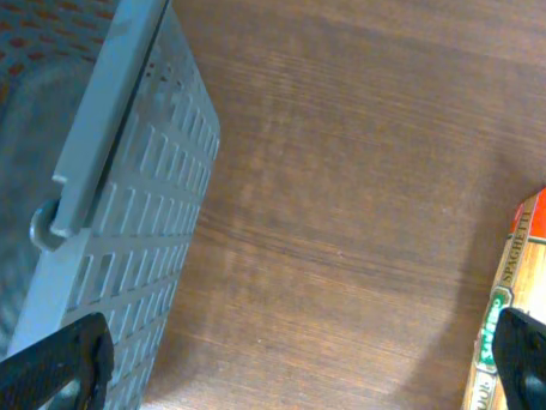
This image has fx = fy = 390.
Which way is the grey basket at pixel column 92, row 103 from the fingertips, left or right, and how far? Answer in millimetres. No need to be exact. left 79
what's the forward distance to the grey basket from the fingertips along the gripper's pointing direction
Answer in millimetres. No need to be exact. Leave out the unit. 73
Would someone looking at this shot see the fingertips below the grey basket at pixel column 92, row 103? yes
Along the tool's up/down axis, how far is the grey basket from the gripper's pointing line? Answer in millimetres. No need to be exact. up 39
